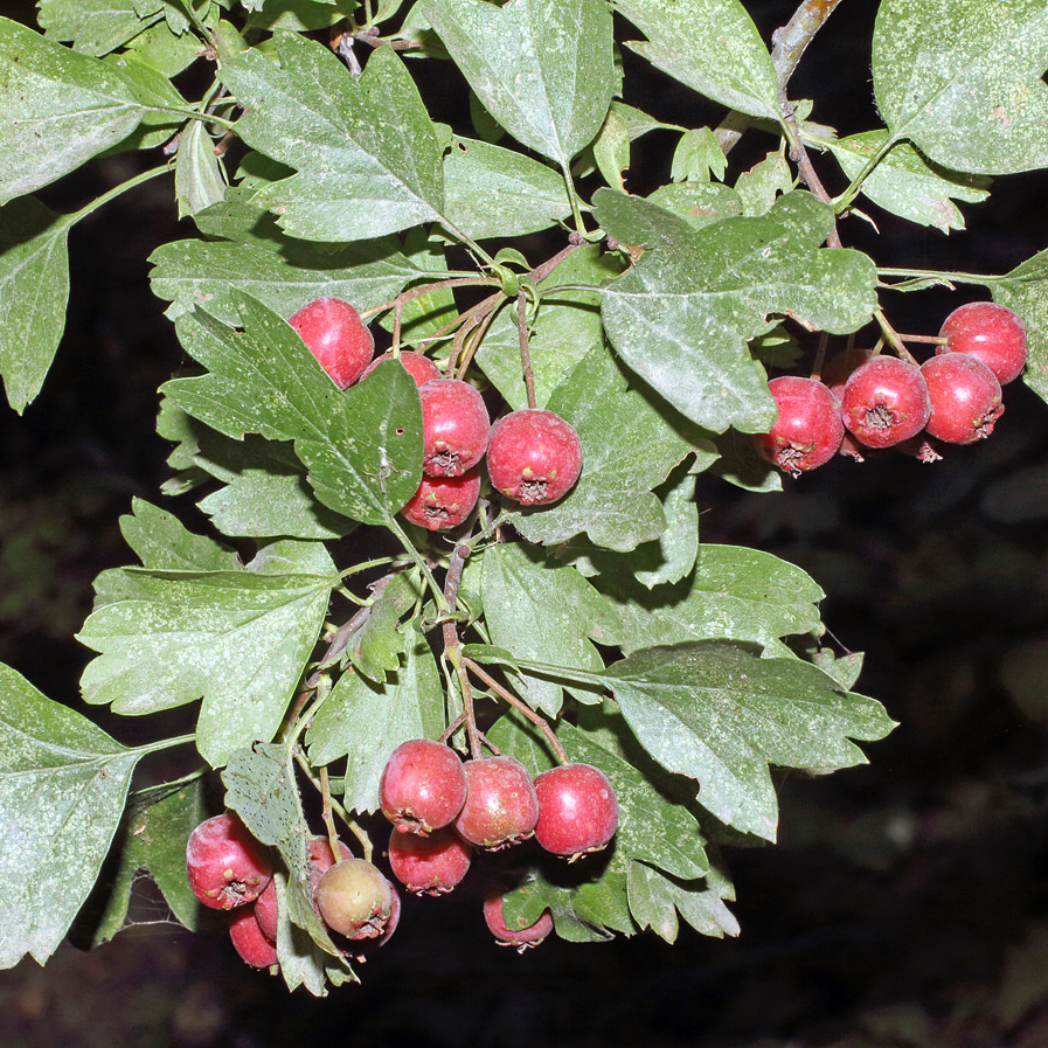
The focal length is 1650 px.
What's the distance from my viewpoint to the berry cluster at <416, 848>, in meters? A rough figure will do. 0.20 m
depth from camera for the ripe red berry at <227, 862>
Measure in meters. A rough figure will do. 0.20 m
For this image, determine the depth of pixel <547, 629>. Measure in meters. A rough figure will do. 0.20 m
Find the real distance, not the image one, between the ripe red berry at <227, 862> and the berry cluster at <416, 848>. Measure in meters. A rough figure will do. 0.02 m
